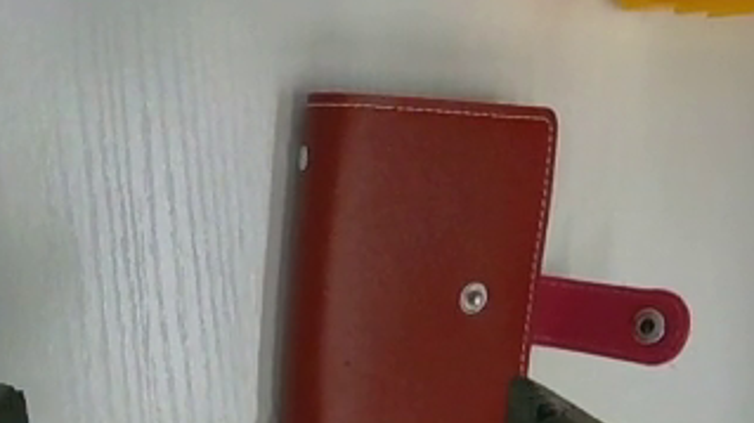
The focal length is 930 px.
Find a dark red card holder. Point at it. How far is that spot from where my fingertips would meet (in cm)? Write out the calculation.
Where the fingertips would meet: pixel (261, 406), depth ≈ 14.9 cm
Dark red card holder: pixel (419, 296), depth ≈ 23.8 cm
Forward = object depth - fingertip depth = 23.8 - 14.9 = 8.9 cm
Right of the fingertips ≈ 4.1 cm
Down from the fingertips ≈ -1.7 cm
Straight-line distance = sqrt(forward^2 + right^2 + down^2) = sqrt(8.9^2 + 4.1^2 + (-1.7)^2) = 9.9 cm
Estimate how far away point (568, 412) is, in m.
0.125
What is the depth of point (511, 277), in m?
0.253
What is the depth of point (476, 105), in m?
0.238
